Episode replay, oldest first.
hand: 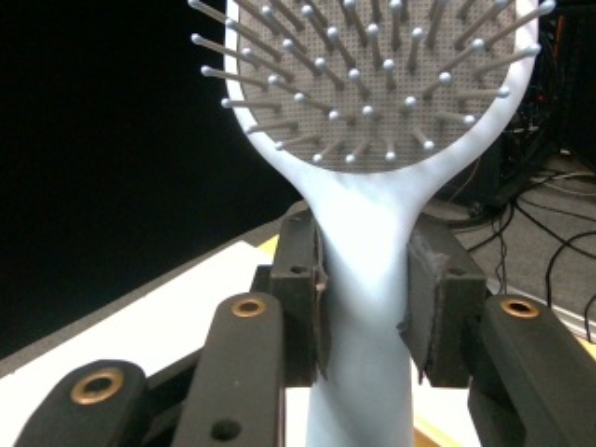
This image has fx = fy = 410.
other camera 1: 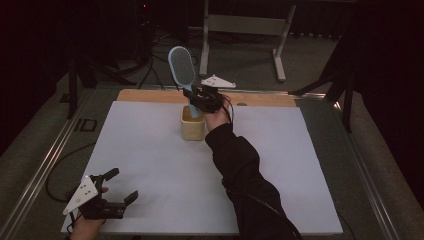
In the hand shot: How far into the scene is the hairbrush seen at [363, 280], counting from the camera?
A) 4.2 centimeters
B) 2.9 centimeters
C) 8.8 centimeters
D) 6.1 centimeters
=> C
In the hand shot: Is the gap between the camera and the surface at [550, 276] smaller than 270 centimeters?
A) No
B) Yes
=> B
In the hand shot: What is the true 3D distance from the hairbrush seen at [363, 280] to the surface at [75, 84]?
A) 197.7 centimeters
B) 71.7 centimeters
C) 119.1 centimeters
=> B
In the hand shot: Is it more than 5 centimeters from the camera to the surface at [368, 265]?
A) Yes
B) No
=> A
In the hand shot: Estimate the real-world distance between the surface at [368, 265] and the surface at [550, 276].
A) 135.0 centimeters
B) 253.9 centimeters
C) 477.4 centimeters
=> A
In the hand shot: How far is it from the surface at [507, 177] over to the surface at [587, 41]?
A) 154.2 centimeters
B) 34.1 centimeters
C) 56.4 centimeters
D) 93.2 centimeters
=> C
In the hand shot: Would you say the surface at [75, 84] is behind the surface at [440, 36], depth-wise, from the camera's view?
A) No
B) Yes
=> B
